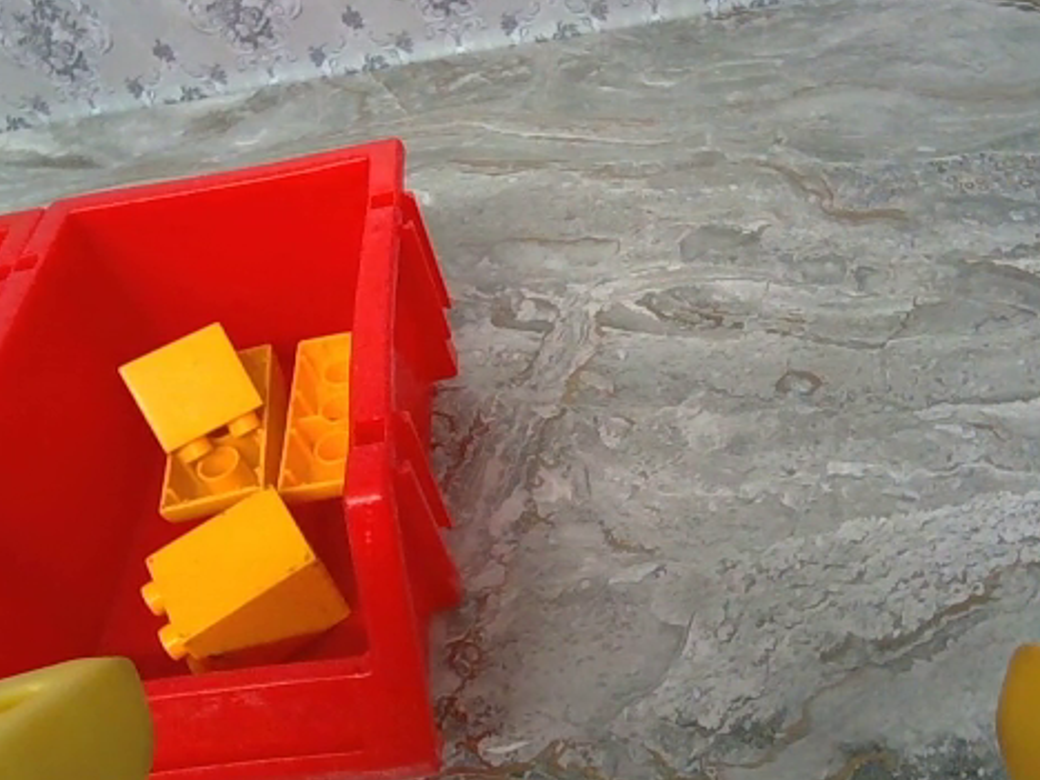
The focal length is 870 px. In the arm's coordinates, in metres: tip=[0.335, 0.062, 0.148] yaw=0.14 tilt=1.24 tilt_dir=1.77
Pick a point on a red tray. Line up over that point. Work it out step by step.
Red tray: pixel (7, 532)
Where the gripper would land: below the picture
Gap right in the picture ≈ -0.160 m
Gap up in the picture ≈ 0.088 m
Picture right, in the arm's axes = (cos(yaw), sin(yaw)) = (cos(0.14), sin(0.14)) = (0.990, 0.140)
Picture up, in the arm's axes = (-sin(yaw), cos(yaw)) = (-0.140, 0.990)
Move = gap right × picture right + gap up × picture up = -0.160 × (0.990, 0.140) + 0.088 × (-0.140, 0.990) = (-0.171, 0.065) m
New position = tip + move = (0.335, 0.062) + (-0.171, 0.065) = (0.164, 0.127) m
Length of the move = √((-0.171)² + 0.065²) = 0.183 m
Already lined up (within 0.02 m)? 0.183 ≥ 0.02, so no
